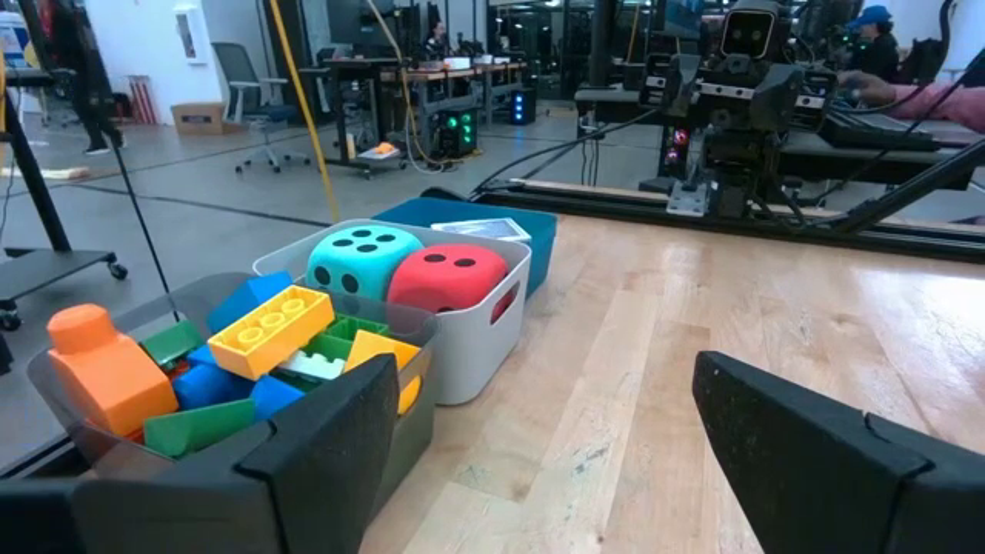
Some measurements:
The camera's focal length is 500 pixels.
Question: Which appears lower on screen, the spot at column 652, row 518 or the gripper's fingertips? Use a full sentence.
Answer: In the shot, the spot at column 652, row 518 appears lower than the gripper's fingertips.

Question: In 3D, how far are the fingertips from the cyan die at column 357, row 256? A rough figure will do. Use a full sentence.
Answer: Measured at the fingertips, my distance to the cyan die at column 357, row 256 is 32 centimeters.

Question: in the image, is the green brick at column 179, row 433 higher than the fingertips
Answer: No.

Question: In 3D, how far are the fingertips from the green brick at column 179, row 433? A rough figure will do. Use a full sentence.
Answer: Measured at the fingertips, my distance to the green brick at column 179, row 433 is 21 centimeters.

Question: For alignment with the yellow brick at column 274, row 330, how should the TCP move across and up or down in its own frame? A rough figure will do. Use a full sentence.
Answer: Aligning the claw with the yellow brick at column 274, row 330 in gripper coordinates takes 14 centimeters left and 7 centimeters down.

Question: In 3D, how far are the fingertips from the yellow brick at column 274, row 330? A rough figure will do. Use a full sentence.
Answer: Measured at the fingertips, my distance to the yellow brick at column 274, row 330 is 22 centimeters.

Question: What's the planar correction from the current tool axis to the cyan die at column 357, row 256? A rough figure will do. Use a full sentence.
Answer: To line the gripper up with the cyan die at column 357, row 256 in its own frame, it should move 12 centimeters left and 6 centimeters down.

